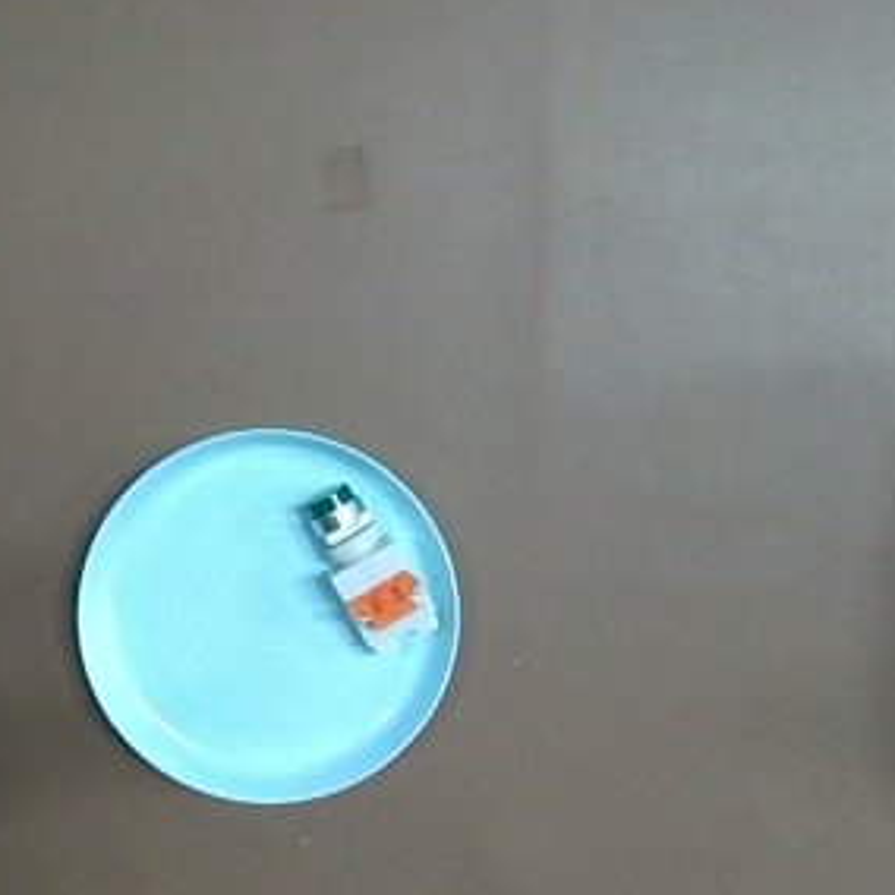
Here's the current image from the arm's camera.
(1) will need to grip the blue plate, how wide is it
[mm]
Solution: 185 mm
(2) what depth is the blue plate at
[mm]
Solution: 604 mm
